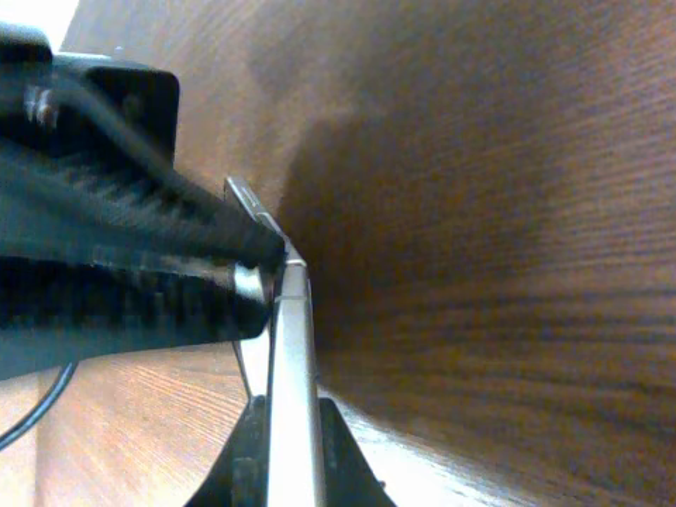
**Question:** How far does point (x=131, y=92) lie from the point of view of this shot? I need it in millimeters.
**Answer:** Roughly 168 mm.

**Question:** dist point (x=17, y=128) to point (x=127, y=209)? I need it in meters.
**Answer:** Roughly 0.041 m.

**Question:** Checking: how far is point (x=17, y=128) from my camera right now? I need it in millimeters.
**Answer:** Roughly 101 mm.

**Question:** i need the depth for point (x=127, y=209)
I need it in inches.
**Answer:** Roughly 3.5 in.

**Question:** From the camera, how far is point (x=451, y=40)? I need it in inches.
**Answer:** Roughly 5.4 in.

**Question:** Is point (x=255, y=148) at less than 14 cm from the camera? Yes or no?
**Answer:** No.

